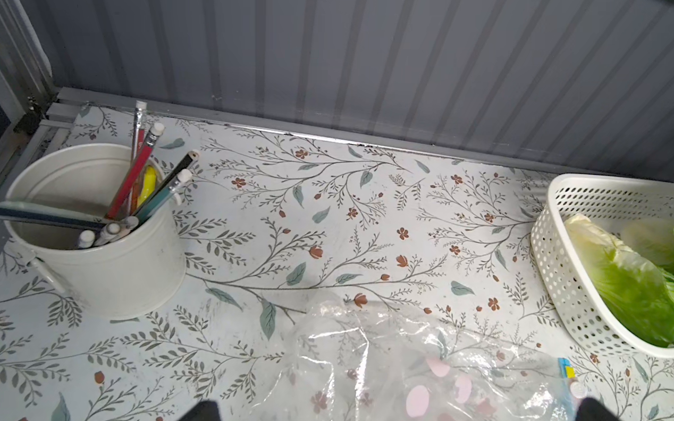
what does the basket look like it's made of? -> white plastic
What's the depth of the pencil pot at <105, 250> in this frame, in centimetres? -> 27.4
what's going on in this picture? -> a view down onto a floral-patterned surface against a grey ridged wall, with a white pot of pencils on the left, a clear plastic bag near the front and a white basket of leafy greens on the right.
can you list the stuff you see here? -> a white pot with pencils and pens, a clear plastic bag with pink spots, and a white basket holding leafy greens.
